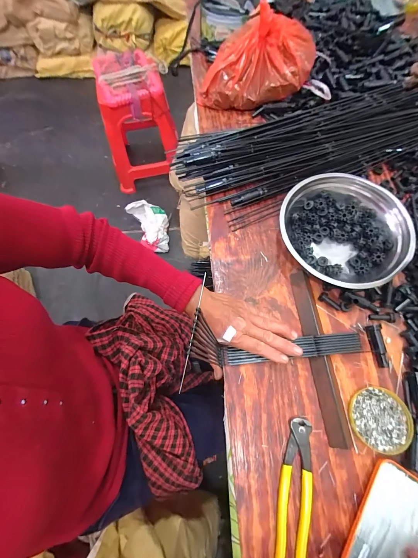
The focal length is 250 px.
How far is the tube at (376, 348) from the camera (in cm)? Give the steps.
Edges: (372, 324), (382, 368)
True span ~ 7.1 cm
Span in the image = sqrt((382 - 372)**2 + (368 - 324)**2) = 45 px
Distance = focal length * true span / span in the image = 250 * 7.1 / 45 = 39.4 cm
